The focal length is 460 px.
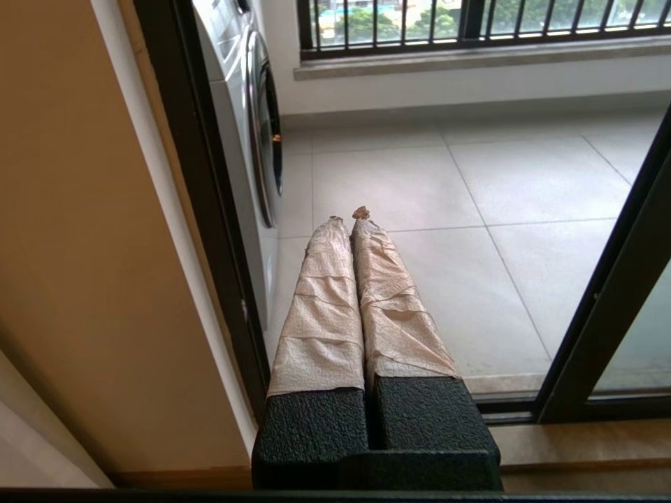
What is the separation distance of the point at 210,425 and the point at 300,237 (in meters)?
0.933

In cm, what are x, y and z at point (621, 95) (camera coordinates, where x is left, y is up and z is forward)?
(-147.4, 80.7, 242.5)

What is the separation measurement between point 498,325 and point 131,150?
1152 millimetres

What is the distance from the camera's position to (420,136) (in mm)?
2242

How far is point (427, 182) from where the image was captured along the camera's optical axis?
193.4cm

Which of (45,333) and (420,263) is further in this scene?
(420,263)

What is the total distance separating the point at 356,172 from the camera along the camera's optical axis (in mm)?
2029

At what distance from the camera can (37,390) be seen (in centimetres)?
76.3

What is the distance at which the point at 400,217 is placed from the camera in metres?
1.748

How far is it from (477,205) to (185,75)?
149.1 centimetres

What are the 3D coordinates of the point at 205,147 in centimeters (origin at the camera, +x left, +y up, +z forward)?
(16.0, 12.8, 55.3)

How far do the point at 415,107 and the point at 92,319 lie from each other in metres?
2.137

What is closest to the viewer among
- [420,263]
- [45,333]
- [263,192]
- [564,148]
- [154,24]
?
[154,24]

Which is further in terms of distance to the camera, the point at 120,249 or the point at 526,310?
the point at 526,310

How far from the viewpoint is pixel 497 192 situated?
73.38 inches

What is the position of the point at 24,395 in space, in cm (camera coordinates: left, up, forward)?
(49.2, -22.7, 68.0)

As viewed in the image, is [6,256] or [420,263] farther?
[420,263]

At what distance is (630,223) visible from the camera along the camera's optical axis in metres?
0.732

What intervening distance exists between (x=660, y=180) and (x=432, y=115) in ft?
6.107

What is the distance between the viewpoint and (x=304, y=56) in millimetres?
2403

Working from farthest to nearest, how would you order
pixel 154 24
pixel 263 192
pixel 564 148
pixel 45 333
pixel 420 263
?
pixel 564 148 → pixel 420 263 → pixel 263 192 → pixel 45 333 → pixel 154 24

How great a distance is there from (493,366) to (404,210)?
2.429ft

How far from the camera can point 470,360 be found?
4.059 feet
